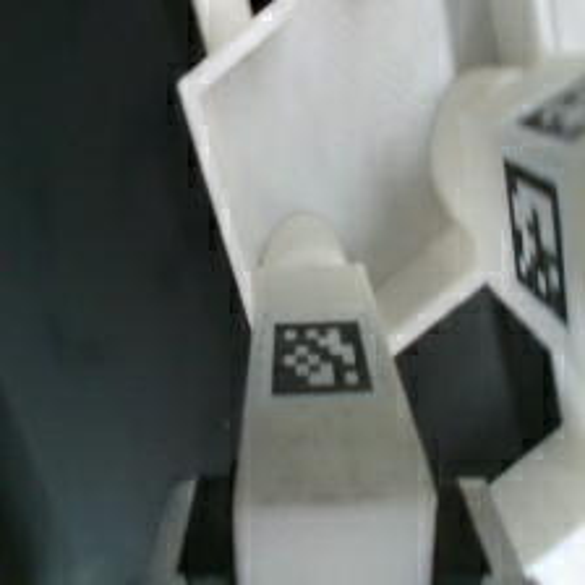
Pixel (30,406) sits 15.7 centimetres from the camera.
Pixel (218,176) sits 12.1 centimetres from the camera.
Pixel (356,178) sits 15.1 centimetres from the camera.
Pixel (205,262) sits 15.3 centimetres from the camera.
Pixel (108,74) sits 13.9 centimetres from the camera.
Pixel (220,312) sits 15.7 centimetres from the camera.
